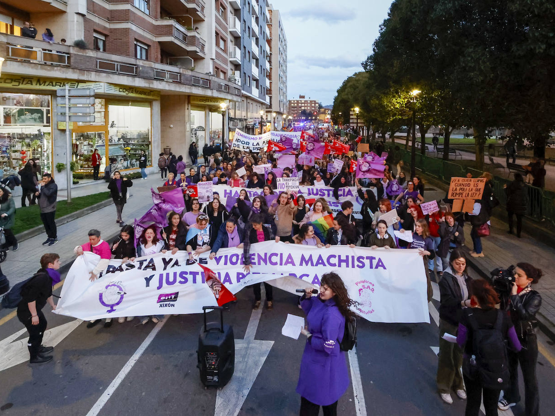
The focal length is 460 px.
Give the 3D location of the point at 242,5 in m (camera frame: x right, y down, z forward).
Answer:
(-3.96, -22.66, 51.88)

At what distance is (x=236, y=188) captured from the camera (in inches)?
556

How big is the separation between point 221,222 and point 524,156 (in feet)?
118

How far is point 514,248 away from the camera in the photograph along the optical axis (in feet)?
38.8

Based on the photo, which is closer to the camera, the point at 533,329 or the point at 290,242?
the point at 533,329

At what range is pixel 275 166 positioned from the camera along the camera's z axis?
19.1m

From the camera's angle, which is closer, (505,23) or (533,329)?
(533,329)

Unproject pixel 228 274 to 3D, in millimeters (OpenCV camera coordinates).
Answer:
(-789, 1072, 7526)

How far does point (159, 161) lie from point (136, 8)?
344 inches

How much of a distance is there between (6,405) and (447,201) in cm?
1020

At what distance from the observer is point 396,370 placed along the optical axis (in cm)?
581

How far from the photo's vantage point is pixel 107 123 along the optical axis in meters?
24.8

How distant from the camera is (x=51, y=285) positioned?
19.2 ft

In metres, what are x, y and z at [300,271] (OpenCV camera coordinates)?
(0.36, 1.02, 7.46)

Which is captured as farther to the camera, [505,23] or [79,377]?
[505,23]

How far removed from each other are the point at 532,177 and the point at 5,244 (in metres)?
17.0

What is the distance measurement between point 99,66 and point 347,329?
2161 centimetres

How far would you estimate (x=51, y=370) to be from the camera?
19.0ft

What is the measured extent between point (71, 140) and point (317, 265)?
62.2ft

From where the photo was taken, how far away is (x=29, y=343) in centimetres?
596

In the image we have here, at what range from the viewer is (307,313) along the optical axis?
13.4 ft

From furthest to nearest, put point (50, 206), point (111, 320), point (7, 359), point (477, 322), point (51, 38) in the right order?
1. point (51, 38)
2. point (50, 206)
3. point (111, 320)
4. point (7, 359)
5. point (477, 322)

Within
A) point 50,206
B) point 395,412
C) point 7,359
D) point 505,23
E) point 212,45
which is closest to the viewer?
point 395,412
